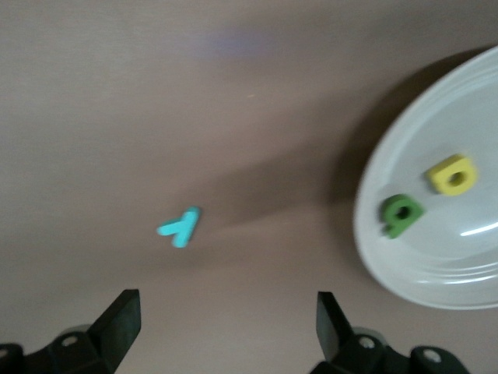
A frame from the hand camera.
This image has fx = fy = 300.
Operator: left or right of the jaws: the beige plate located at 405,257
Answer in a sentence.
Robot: Horizontally, the beige plate located at 405,257 is offset from the gripper to the right.
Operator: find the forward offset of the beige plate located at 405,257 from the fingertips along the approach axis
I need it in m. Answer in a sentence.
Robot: Moving straight along its axis, the tool tip reaches the level of the beige plate located at 405,257 after 0.068 m.
